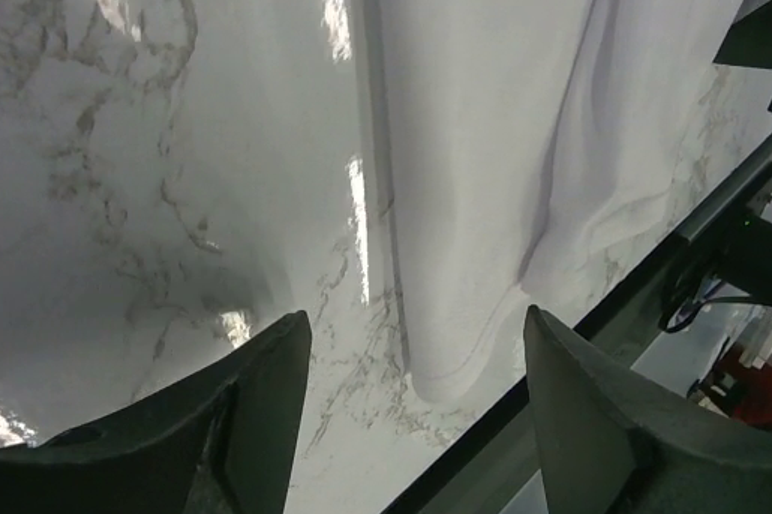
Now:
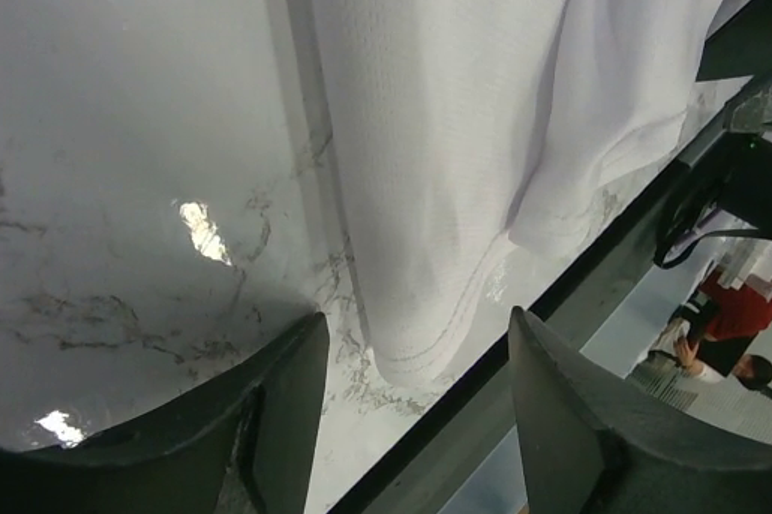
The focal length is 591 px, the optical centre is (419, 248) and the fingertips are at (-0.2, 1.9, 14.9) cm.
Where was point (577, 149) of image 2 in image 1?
[573, 216]
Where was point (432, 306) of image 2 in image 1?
[460, 335]
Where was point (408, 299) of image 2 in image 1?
[442, 327]
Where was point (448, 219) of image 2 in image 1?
[472, 266]
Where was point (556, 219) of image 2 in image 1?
[558, 272]
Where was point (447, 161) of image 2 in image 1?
[472, 223]
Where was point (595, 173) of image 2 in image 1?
[589, 235]
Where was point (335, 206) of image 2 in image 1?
[390, 253]
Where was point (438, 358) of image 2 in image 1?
[463, 380]
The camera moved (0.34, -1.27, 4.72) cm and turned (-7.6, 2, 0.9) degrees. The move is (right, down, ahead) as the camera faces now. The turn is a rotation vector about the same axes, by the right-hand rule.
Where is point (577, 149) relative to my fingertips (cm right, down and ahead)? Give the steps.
Same point in image 1: (573, 216)
Lens distortion: small
With the camera's turn undone = (573, 216) rotated by (7.6, -2, -0.9) degrees = (552, 135)
Disparity in x = 552 - 577 = -25 px
Pixels from centre = 552 - 419 = 133 px
Depth = (focal length · move right - pixels from centre · move ahead) / disparity = (591 · 0.34 - 133 · 4.72) / (-25) = (200.94 - 627.76) / (-25) = -426.82 / (-25) = 17.1 cm
Right of the camera = (x - centre x) · depth / focal length = (577 - 419) · 17.1 / 591 = 4.6 cm
Down from the camera = (y - centre y) · depth / focal length = (149 - 248) · 17.1 / 591 = -2.9 cm
Offset = (right, down, depth) - fingertips = (4.6, -2.9, 17.1) - (-0.2, 1.9, 14.9) = (4.8, -4.8, 2.2) cm
Is that point where the fingertips would close? no
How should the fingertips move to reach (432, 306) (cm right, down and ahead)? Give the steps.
Same point in image 1: (460, 335)
Lens distortion: small
With the camera's turn undone = (460, 335) rotated by (7.6, -2, -0.9) degrees = (440, 255)
Disparity in y = 255 - 306 = -51 px
Pixels from centre = 255 - 248 = 7 px
Depth = (focal length · move down - pixels from centre · move ahead) / disparity = (591 · (-1.27) - 7 · 4.72) / (-51) = (-750.57 - 33.04) / (-51) = -783.61 / (-51) = 15.4 cm
Right of the camera = (x - centre x) · depth / focal length = (432 - 419) · 15.4 / 591 = 0.3 cm
Down from the camera = (y - centre y) · depth / focal length = (306 - 248) · 15.4 / 591 = 1.5 cm
Offset = (right, down, depth) - fingertips = (0.3, 1.5, 15.4) - (-0.2, 1.9, 14.9) = (0.5, -0.4, 0.5) cm
Is that point where the fingertips would close? maybe
